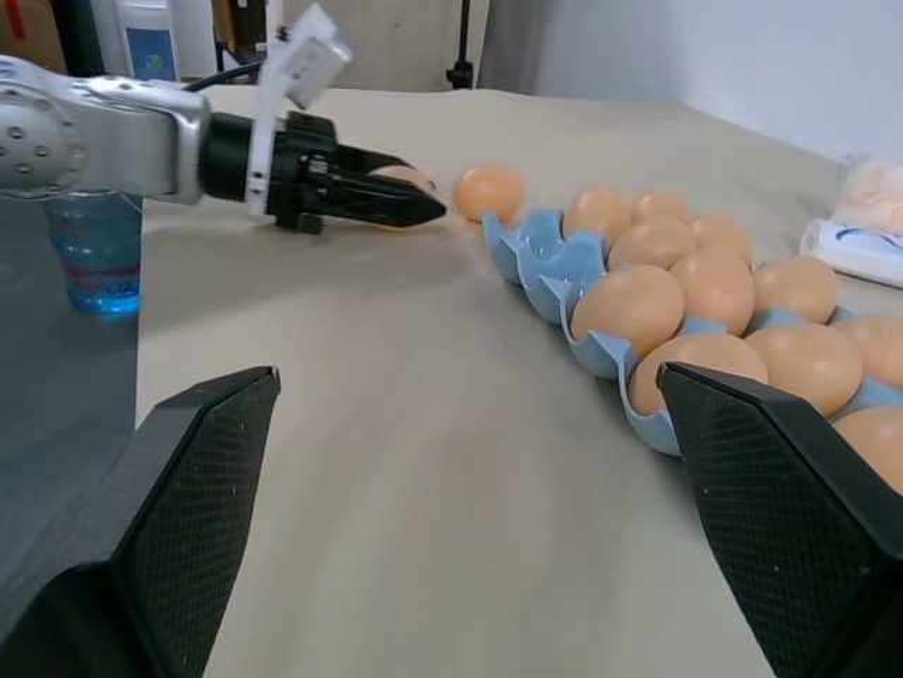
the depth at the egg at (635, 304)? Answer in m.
0.232 meters
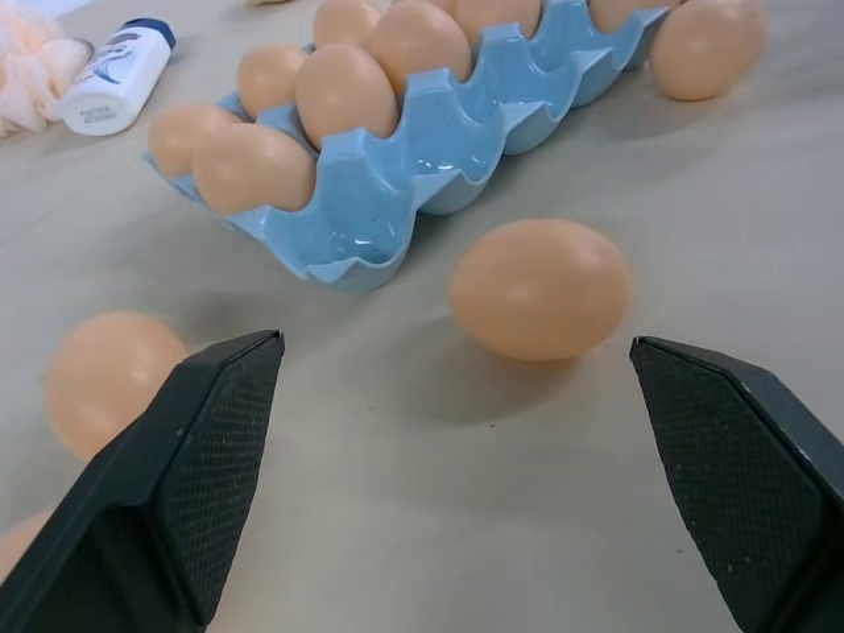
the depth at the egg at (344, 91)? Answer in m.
0.209 meters
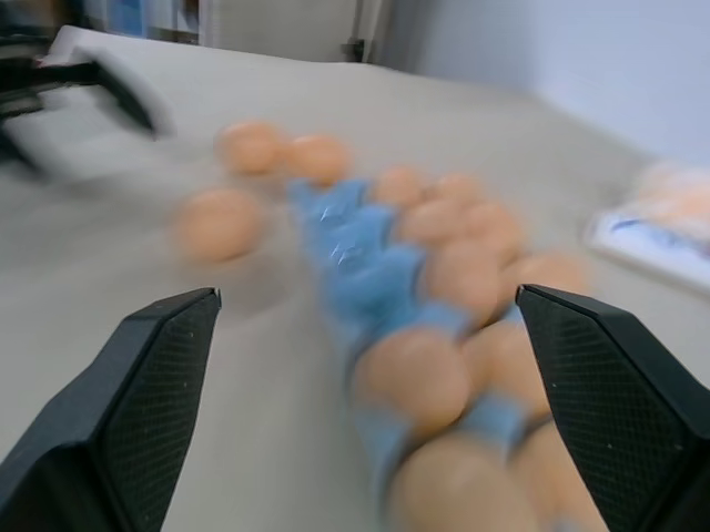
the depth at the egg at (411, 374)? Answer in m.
0.168 meters
